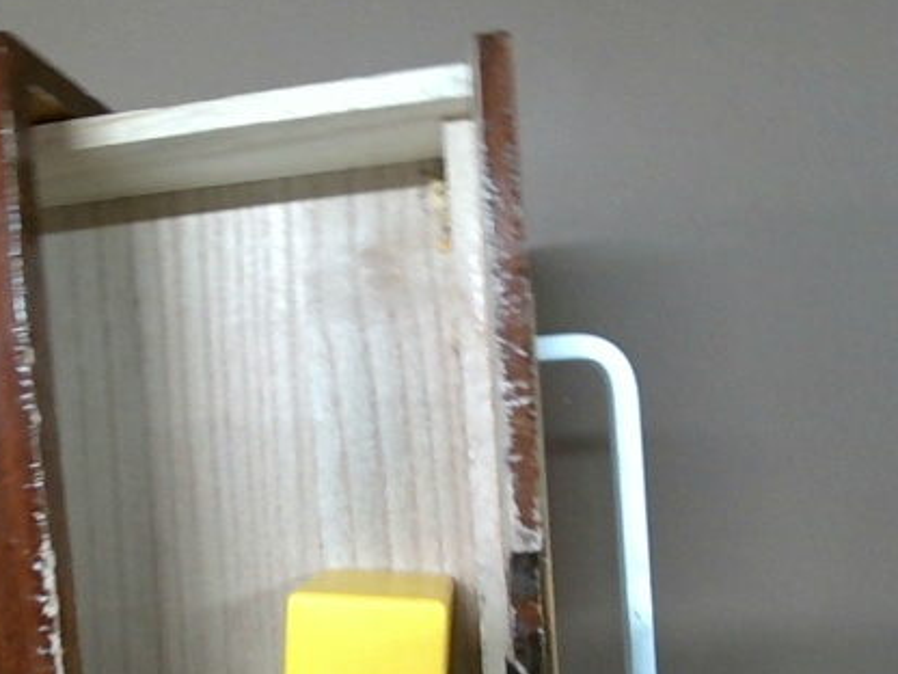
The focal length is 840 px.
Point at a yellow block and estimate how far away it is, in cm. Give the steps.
Position in the image: (368, 662)
Edge pixels: (283, 659), (449, 668)
Apparent span = √((449 - 283)² + (668 - 659)²) = 166 px
True span ≈ 5.1 cm
Depth = focal length × true span / apparent span = 840 × 5.1 / 166 = 25.8 cm
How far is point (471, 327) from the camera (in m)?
0.259
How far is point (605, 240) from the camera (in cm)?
39.9
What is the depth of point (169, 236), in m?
0.311
